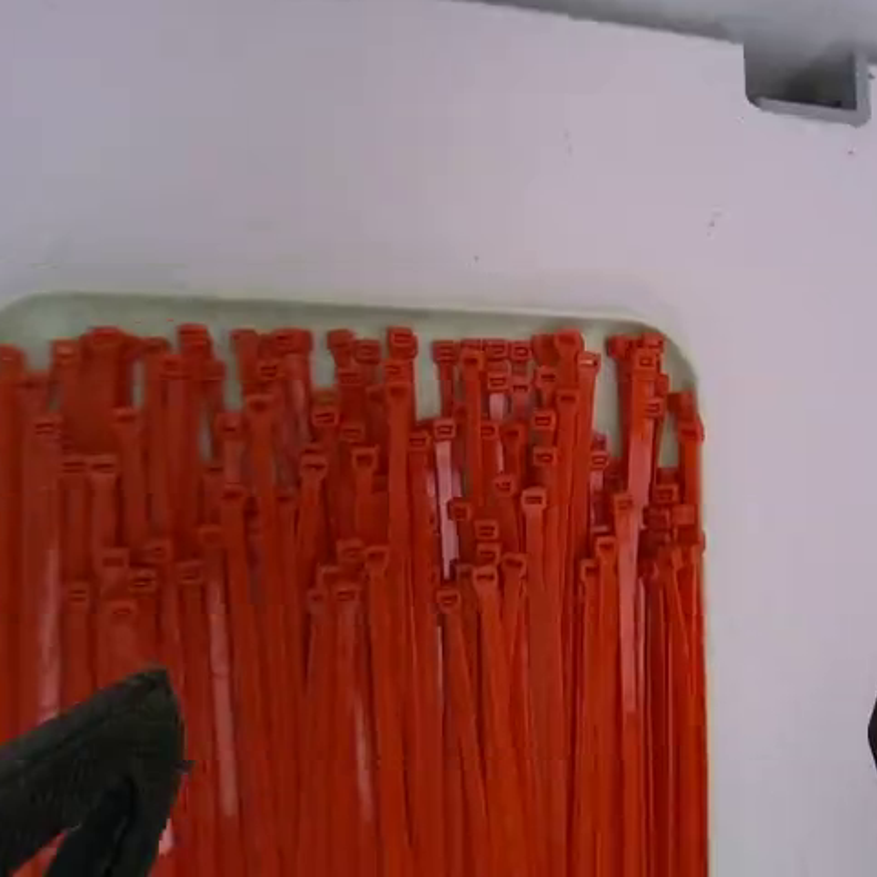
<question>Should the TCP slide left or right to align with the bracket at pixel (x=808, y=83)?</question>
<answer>right</answer>
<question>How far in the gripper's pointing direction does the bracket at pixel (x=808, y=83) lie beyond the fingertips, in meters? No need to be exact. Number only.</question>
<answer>0.33</answer>
